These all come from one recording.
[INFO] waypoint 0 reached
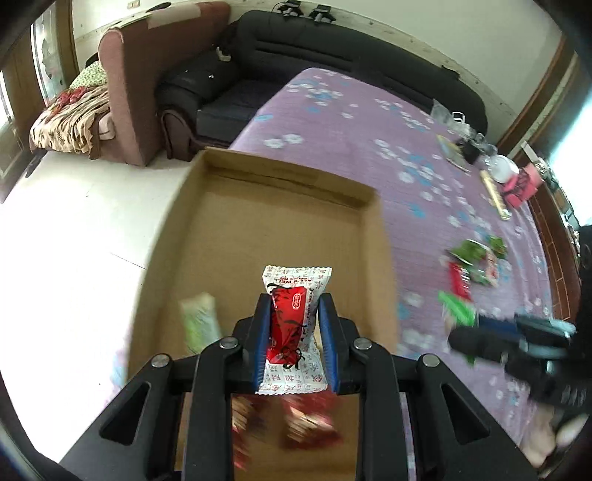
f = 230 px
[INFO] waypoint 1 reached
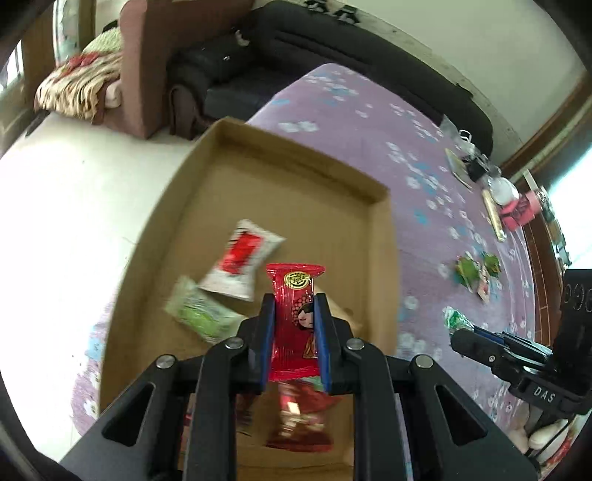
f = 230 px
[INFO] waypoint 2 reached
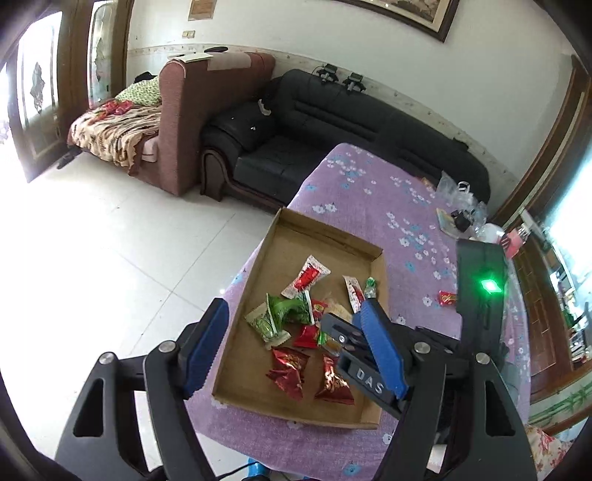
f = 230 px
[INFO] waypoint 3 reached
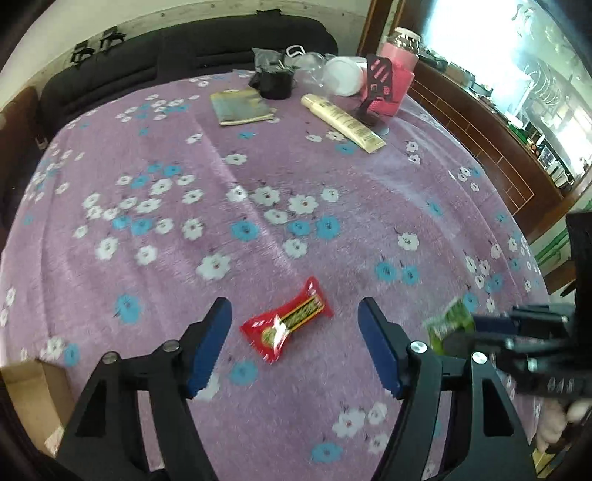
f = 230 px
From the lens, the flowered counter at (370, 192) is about 23.9 centimeters away.
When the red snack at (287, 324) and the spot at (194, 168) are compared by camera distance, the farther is the spot at (194, 168).
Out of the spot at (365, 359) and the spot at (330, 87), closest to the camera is the spot at (365, 359).
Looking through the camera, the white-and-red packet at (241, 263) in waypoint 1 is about 15.6 centimeters away.
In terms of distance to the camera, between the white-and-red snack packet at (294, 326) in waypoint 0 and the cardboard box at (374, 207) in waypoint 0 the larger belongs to the cardboard box.
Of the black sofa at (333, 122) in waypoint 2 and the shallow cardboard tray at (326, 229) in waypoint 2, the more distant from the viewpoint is the black sofa.
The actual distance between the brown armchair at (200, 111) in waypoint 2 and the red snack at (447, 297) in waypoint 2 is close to 134.5 centimeters.
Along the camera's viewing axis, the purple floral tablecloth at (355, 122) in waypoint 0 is 38.1 centimeters out.
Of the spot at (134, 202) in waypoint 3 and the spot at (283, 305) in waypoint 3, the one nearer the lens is the spot at (283, 305) in waypoint 3.
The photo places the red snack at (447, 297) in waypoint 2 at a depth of 39.3 centimeters.
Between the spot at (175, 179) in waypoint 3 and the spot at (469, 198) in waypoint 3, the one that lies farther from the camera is the spot at (469, 198) in waypoint 3.
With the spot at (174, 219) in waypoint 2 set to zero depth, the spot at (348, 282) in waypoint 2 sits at -90.9 centimeters.
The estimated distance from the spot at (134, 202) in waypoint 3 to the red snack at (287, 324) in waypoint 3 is 19.1 centimeters.
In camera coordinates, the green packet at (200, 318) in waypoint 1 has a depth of 13.2 centimeters.
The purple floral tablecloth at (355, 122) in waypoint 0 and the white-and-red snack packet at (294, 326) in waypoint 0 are 40.3 centimeters apart.
